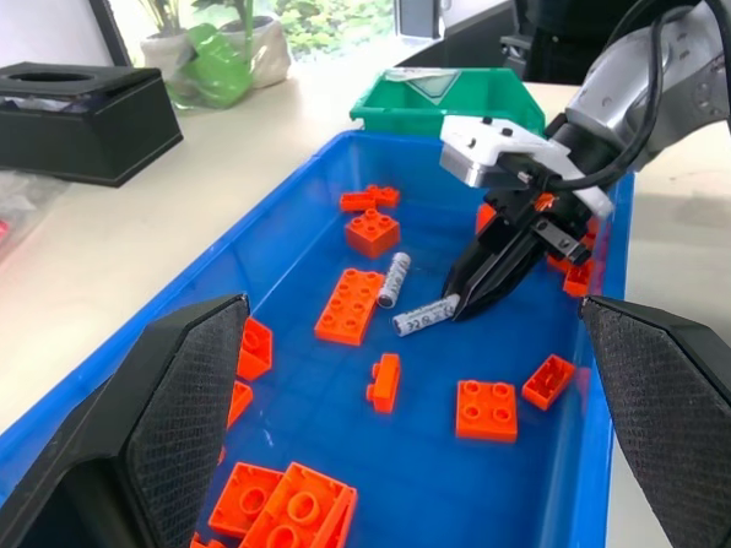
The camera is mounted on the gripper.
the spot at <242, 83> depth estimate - 67.4 cm
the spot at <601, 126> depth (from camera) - 25.7 cm
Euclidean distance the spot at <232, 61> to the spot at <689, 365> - 69.5 cm
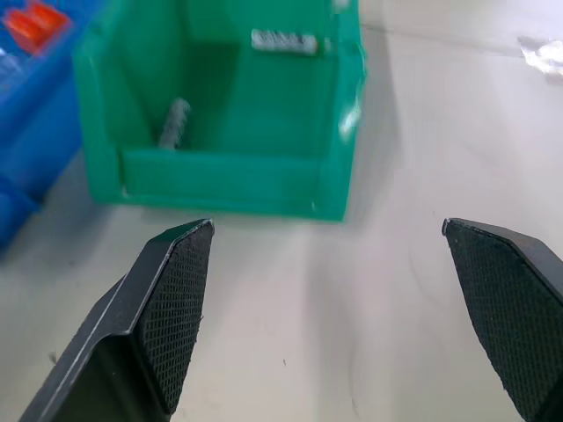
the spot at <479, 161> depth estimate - 23.1 cm
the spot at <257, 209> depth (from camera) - 17.9 cm
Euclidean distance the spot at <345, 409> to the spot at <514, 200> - 16.5 cm
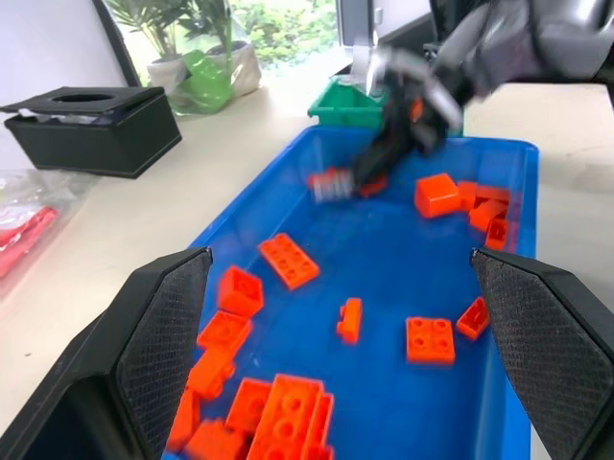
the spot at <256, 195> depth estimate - 33.2 cm
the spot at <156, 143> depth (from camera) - 57.5 cm
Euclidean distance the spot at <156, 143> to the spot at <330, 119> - 30.8 cm
